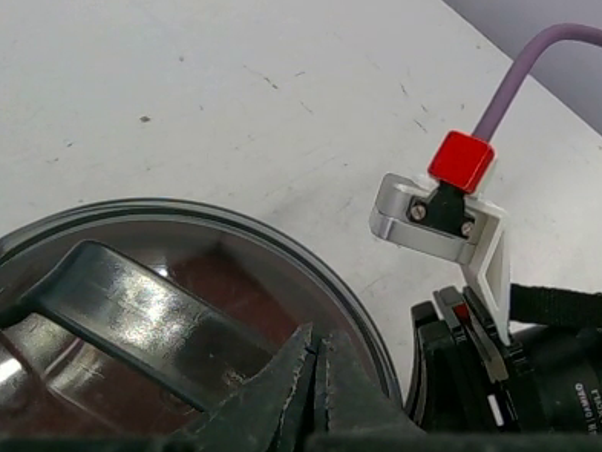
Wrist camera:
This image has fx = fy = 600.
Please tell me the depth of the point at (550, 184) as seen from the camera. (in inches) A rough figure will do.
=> That's 21 in.
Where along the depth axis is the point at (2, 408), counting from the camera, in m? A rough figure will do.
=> Close to 0.16 m.
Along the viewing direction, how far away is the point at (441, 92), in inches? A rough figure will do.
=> It's about 22 in away.
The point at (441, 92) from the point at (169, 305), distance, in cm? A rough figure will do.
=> My estimate is 47 cm.
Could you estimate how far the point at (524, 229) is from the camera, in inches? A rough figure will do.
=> Somewhere near 19 in.
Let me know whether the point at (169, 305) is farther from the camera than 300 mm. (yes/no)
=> no
